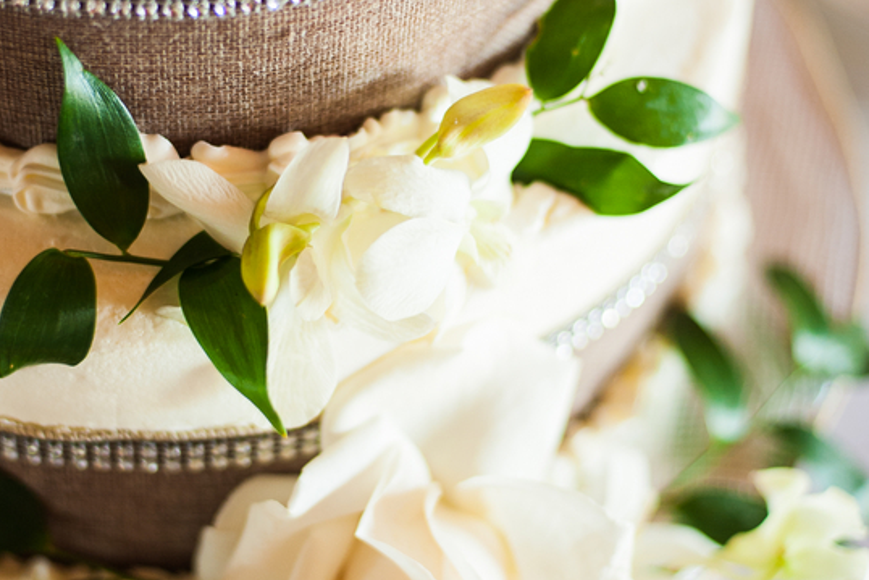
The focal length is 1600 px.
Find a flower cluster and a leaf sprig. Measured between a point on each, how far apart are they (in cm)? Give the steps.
Flower cluster: pixel (362, 225), depth ≈ 31.7 cm
Leaf sprig: pixel (120, 220), depth ≈ 33.9 cm
Offset across the image ≈ 5.2 cm
Depth offset = 33.9 - 31.7 = 2.2 cm
Straight-line distance = √(offset across the image² + depth offset²) = √(5.2² + 2.2²) = 5.6 cm
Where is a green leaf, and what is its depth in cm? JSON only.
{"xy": [100, 155], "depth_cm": 33.3}
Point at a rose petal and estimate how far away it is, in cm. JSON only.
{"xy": [467, 401], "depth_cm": 35.7}
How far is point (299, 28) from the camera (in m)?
0.34
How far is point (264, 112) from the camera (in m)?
0.36
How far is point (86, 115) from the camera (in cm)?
32.8
